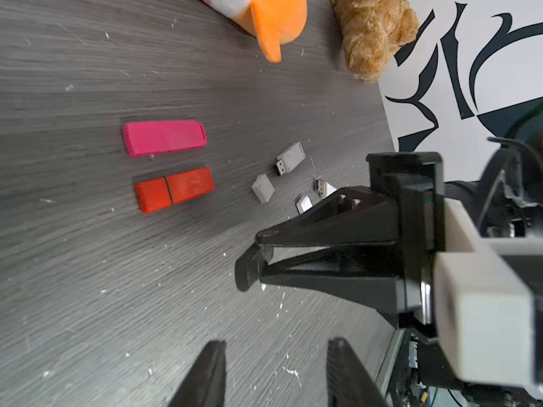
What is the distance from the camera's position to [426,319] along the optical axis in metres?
0.18

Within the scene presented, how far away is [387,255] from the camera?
0.587ft

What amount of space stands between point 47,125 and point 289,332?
0.746 feet

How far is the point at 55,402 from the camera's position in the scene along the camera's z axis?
0.14 metres

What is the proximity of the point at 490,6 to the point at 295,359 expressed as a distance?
2.238 feet

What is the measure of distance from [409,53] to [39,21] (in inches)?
27.34

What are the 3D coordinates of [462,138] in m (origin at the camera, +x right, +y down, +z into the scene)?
(0.403, -0.130, 0.647)

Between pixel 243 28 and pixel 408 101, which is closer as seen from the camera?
pixel 243 28

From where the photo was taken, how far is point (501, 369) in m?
0.10

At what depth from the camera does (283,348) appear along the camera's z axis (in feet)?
0.87

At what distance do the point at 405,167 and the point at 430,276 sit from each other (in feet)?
0.19

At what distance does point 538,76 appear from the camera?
21.92 inches

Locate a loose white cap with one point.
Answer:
(304, 204)

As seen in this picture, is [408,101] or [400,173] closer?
[400,173]

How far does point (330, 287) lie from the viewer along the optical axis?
0.17 meters

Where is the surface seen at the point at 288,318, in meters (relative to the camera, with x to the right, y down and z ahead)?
(0.016, 0.094, 0.278)

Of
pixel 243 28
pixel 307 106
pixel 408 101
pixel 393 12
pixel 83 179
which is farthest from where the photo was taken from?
pixel 408 101

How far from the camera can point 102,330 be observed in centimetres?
15.7
